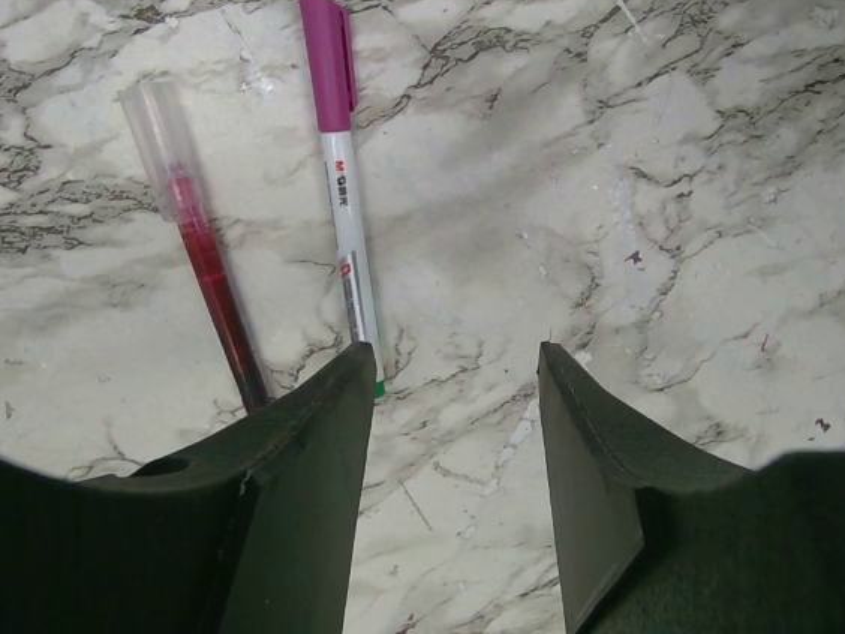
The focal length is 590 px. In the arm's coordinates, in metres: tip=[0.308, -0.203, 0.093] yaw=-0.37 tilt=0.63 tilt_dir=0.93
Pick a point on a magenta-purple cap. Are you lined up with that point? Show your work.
Magenta-purple cap: at (327, 35)
Going straight down, the gripper lands at: (426, 276)
Gap right in the image ≈ -0.030 m
Gap up in the image ≈ 0.084 m
Image right, in the arm's axes = (cos(yaw), sin(yaw)) = (cos(-0.37), sin(-0.37)) = (0.932, -0.362)
Image up, in the arm's axes = (-sin(yaw), cos(yaw)) = (0.362, 0.932)
Move = gap right × image right + gap up × image up = -0.030 × (0.932, -0.362) + 0.084 × (0.362, 0.932) = (0.002, 0.089) m
Goal = tip + move = (0.308, -0.203) + (0.002, 0.089) = (0.310, -0.114) m
Length of the move = √(0.002² + 0.089²) = 0.089 m
Lined up (within 0.02 m)? 0.089 ≥ 0.02, so no
